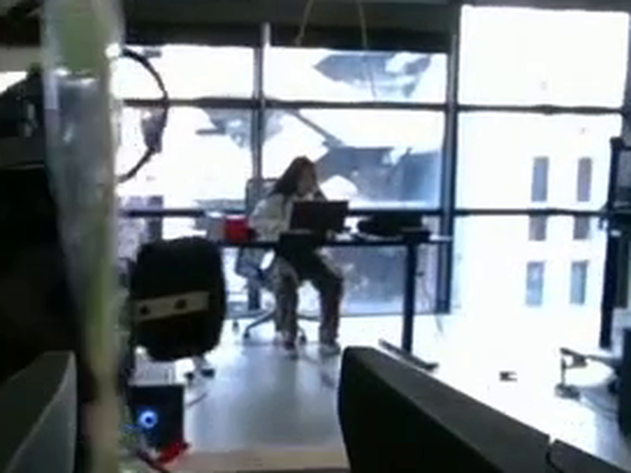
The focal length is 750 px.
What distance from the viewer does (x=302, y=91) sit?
450.9 cm

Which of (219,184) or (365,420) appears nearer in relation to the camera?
(365,420)

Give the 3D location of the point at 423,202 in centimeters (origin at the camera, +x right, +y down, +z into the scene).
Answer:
(61.2, -19.9, 476.4)

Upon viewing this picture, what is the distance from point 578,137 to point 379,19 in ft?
4.62

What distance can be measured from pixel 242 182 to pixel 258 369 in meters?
1.15

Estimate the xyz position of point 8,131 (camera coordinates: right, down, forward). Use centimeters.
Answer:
(-15.2, -5.3, 35.6)

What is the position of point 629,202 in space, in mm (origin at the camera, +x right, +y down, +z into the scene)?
(1513, -162, 4148)

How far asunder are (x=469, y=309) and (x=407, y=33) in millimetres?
1689

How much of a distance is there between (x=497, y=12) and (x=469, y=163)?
88.6cm

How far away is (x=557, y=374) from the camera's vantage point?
413.0 cm

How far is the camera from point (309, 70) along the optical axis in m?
4.51

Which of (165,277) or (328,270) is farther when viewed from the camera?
(328,270)

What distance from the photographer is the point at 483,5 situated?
4747 millimetres

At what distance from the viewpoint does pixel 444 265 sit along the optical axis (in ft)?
15.78

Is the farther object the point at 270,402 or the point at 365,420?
the point at 270,402

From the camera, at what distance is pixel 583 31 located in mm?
4912

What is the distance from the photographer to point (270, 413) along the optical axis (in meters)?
3.30

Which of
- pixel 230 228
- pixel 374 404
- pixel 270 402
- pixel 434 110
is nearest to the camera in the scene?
pixel 374 404

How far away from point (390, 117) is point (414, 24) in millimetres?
550

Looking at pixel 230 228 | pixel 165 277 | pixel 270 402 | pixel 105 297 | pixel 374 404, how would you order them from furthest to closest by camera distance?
pixel 230 228 > pixel 270 402 > pixel 165 277 > pixel 105 297 > pixel 374 404

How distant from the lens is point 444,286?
4.82 metres

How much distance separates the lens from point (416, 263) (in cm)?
453.4

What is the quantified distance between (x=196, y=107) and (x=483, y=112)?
1.72 m
